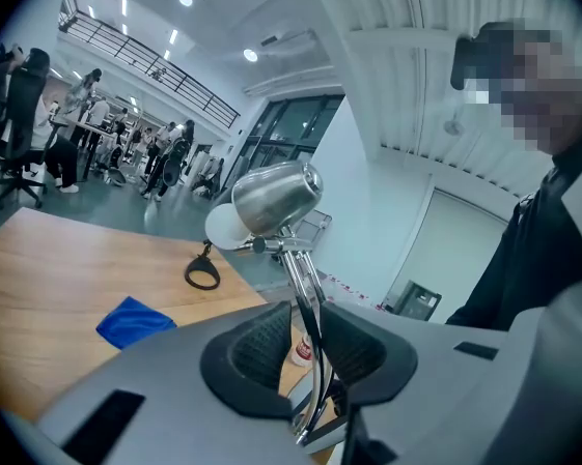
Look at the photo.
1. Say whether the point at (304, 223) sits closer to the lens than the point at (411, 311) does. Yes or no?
No
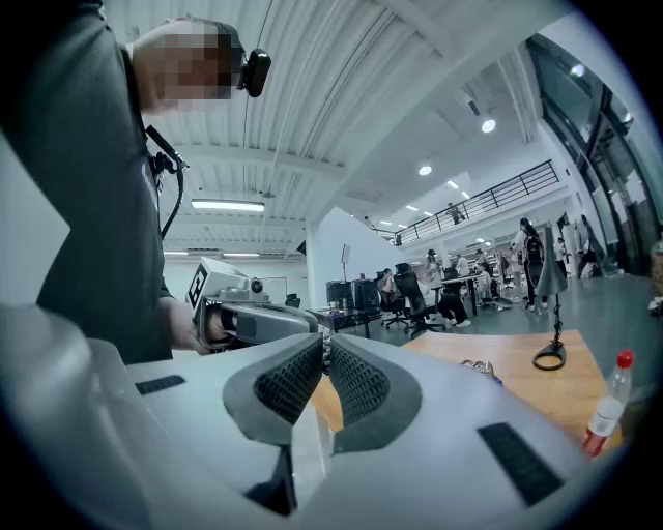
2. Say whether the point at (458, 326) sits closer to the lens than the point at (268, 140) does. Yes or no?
No
